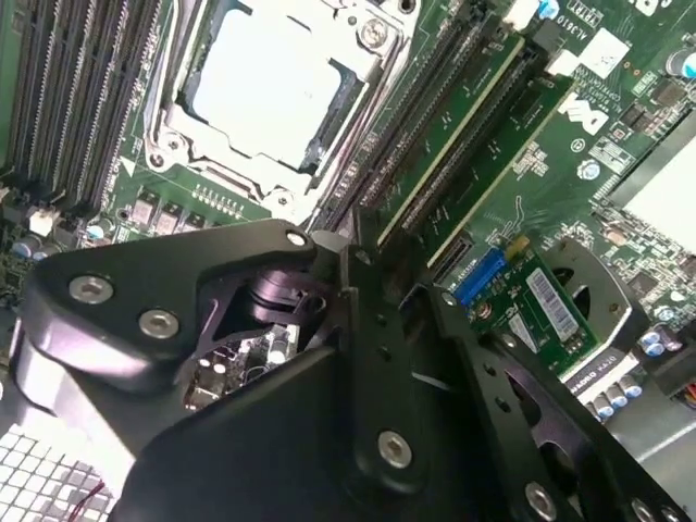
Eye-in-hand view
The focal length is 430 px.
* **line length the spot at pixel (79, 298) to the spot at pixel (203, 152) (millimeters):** 109
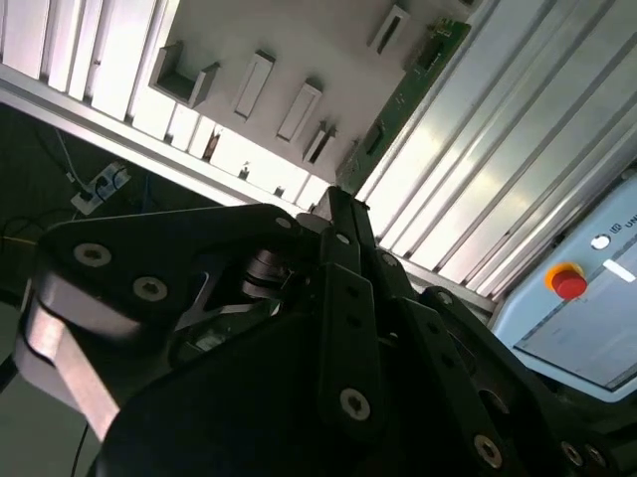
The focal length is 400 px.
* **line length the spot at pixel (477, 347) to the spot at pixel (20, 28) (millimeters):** 430
